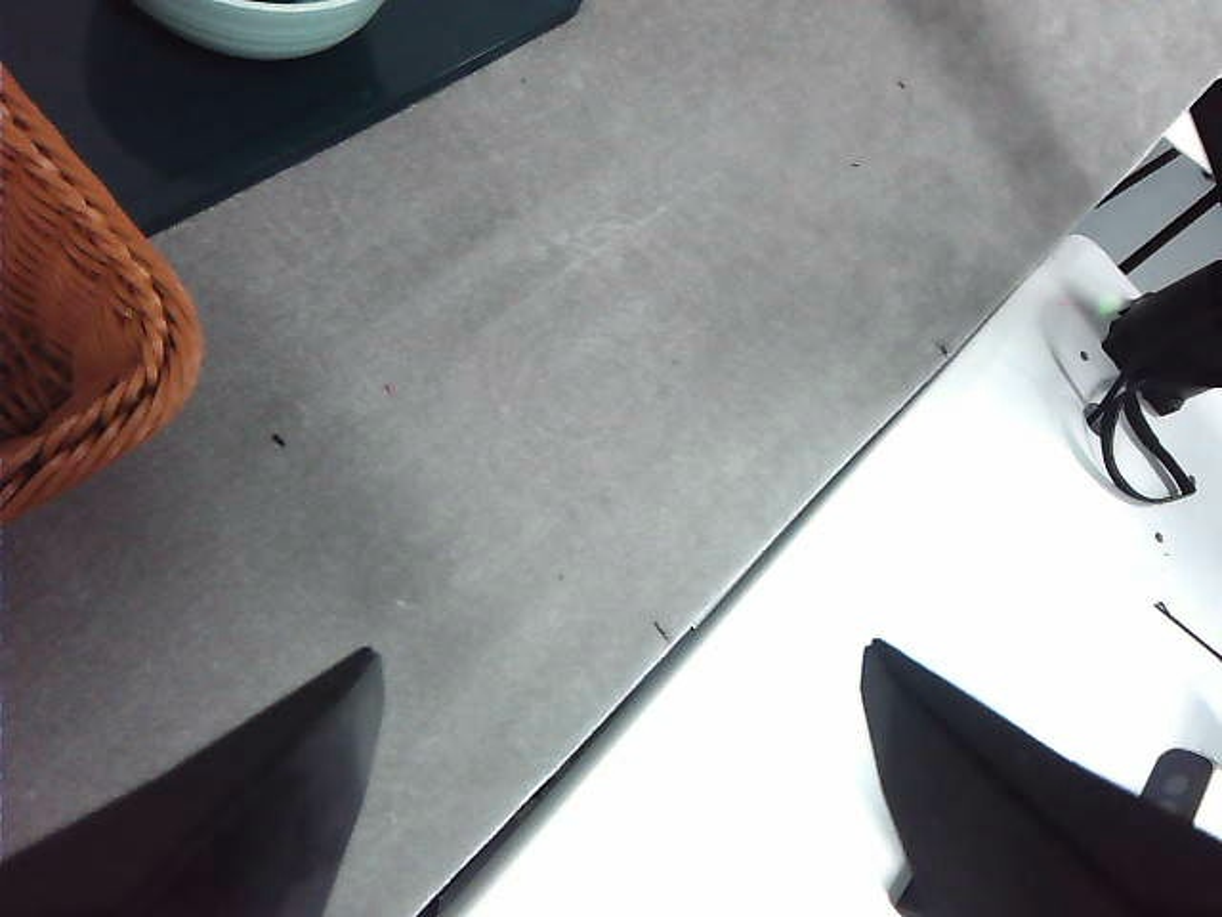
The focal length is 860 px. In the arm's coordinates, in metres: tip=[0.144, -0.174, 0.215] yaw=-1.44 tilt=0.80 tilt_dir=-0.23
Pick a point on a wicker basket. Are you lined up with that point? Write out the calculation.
Wicker basket: pixel (100, 325)
Going straight down, the gripper lands at: (431, 751)
Error right in the picture: about -0.111 m
Error up in the picture: about 0.110 m
Picture right, in the arm's axes = (cos(yaw), sin(yaw)) = (cos(-1.44), sin(-1.44)) = (0.130, -0.991)
Picture up, in the arm's axes = (-sin(yaw), cos(yaw)) = (0.991, 0.130)
Move = error right * picture right + error up * picture up = -0.111 * (0.130, -0.991) + 0.110 * (0.991, 0.130) = (0.095, 0.124) m
New position = tip + move = (0.144, -0.174) + (0.095, 0.124) = (0.239, -0.050) m
Distance to move = sqrt(0.095^2 + 0.124^2) = 0.156 m
Lined up (within 0.02 m)? 0.156 >= 0.02, so no
